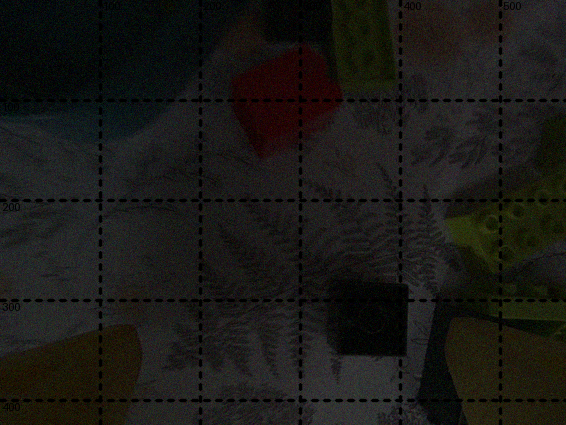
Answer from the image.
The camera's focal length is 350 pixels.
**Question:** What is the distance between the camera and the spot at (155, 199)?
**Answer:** 6.5 inches

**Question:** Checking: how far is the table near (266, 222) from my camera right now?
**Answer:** 6.8 inches

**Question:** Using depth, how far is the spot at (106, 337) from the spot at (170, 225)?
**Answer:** 3.4 inches

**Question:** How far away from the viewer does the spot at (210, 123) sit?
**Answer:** 6.8 inches

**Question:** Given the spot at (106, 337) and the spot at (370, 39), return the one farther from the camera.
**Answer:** the spot at (370, 39)

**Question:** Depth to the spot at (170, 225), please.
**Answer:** 6.5 inches

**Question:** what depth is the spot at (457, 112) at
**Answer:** 7.6 inches

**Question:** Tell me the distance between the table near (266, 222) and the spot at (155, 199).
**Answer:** 2.2 inches

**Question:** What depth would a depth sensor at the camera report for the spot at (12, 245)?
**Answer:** 6.1 inches

